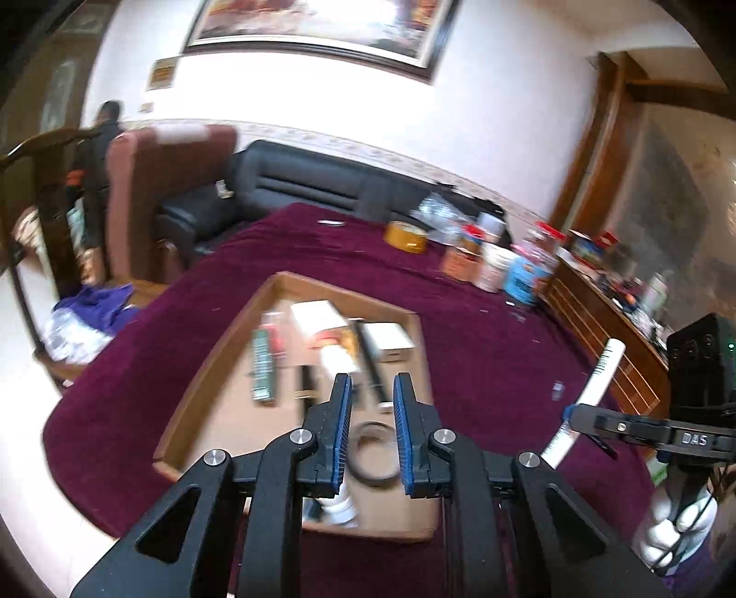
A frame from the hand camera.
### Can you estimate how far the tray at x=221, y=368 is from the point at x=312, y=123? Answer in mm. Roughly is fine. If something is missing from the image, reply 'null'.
Around 1756 mm

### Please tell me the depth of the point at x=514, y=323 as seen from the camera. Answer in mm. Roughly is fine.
Around 567 mm

